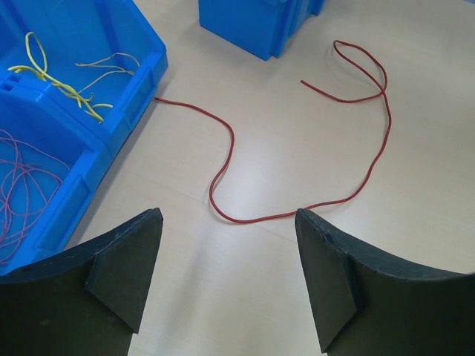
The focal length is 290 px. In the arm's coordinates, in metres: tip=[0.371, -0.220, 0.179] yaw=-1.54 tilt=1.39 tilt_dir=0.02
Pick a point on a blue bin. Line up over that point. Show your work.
Blue bin: at (260, 26)
Where the gripper would land: (224, 276)
Error right in the image ≈ 0.041 m
Error up in the image ≈ 0.321 m
Image right, in the arm's axes = (cos(yaw), sin(yaw)) = (cos(-1.54), sin(-1.54)) = (0.031, -1.000)
Image up, in the arm's axes = (-sin(yaw), cos(yaw)) = (1.000, 0.031)
Move = error right × image right + error up × image up = 0.041 × (0.031, -1.000) + 0.321 × (1.000, 0.031) = (0.322, -0.031) m
New position = tip + move = (0.371, -0.220) + (0.322, -0.031) = (0.693, -0.251) m
Length of the move = √(0.322² + (-0.031)²) = 0.323 m
Lined up before moving (within 0.02 m)? 0.323 ≥ 0.02, so no
